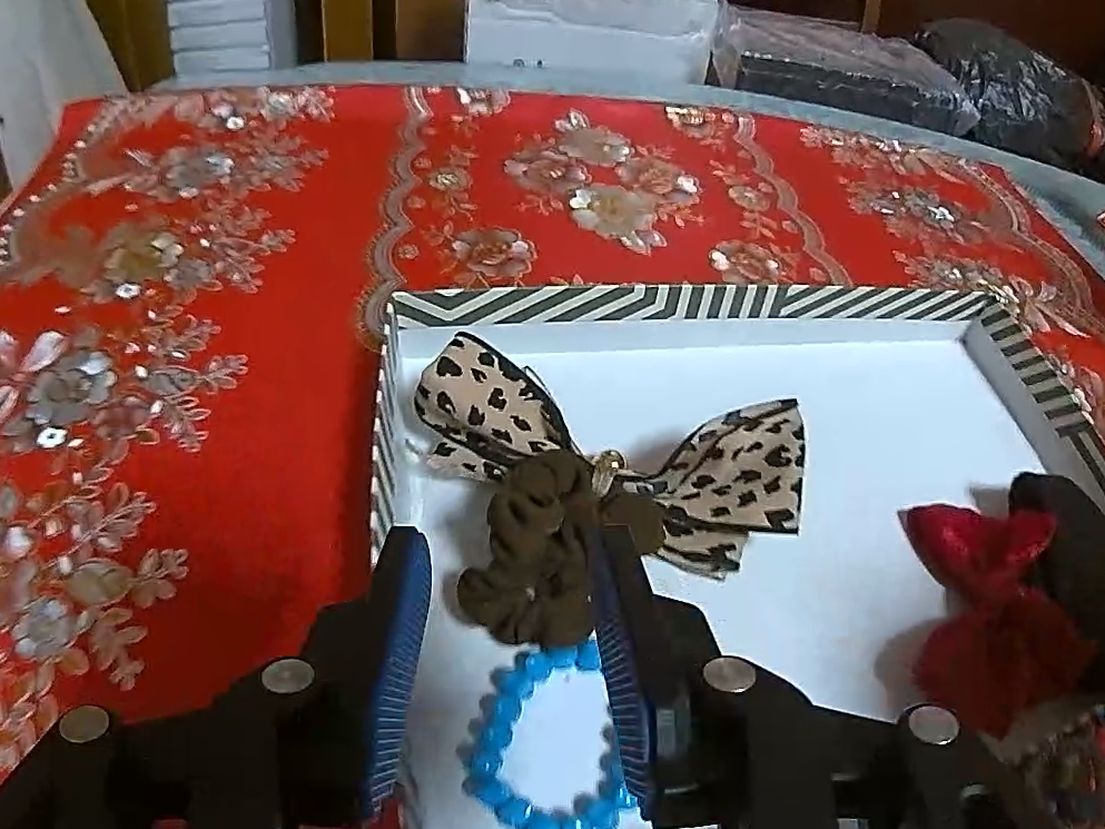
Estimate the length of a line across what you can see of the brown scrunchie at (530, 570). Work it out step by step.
Actual span: about 5.7 cm
Opposite edges: (502, 641), (593, 492)
Span in the image = sqrt((593 - 502)^2 + (641 - 492)^2) = 175 px
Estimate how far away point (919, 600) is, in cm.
22.4
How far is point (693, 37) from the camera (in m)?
0.618
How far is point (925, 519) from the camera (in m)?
0.242
